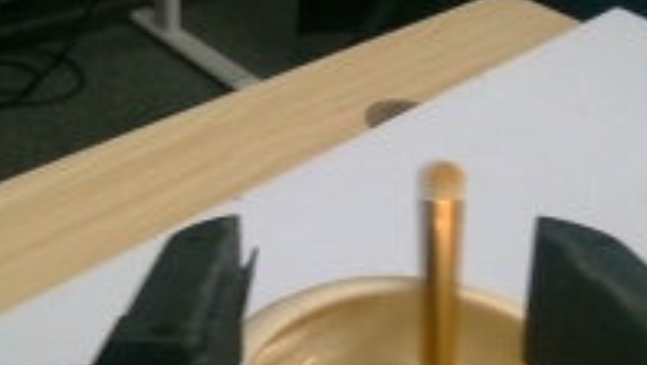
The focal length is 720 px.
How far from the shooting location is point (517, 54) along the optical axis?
539 millimetres

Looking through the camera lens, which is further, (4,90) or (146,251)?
(4,90)

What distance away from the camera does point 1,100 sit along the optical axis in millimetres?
1631

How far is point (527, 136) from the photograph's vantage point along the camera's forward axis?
414 mm

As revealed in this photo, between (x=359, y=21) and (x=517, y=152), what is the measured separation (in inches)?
52.99

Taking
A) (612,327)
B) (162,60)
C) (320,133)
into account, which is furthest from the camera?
(162,60)

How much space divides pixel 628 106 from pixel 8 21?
1832 mm

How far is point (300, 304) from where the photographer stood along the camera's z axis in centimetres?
15.3

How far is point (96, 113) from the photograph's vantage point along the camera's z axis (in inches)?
64.16

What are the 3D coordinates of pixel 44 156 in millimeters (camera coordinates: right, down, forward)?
(-580, -53, 1489)

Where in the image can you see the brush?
[435,330]

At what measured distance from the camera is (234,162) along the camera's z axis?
0.399 metres

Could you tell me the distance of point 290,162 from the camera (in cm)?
40.4

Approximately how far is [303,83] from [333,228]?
0.565 ft

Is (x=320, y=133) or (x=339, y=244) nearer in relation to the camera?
(x=339, y=244)

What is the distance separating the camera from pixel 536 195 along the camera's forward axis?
37.0 centimetres

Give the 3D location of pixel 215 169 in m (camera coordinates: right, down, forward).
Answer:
(-0.059, -0.007, 0.391)

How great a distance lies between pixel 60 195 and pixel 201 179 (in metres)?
0.072
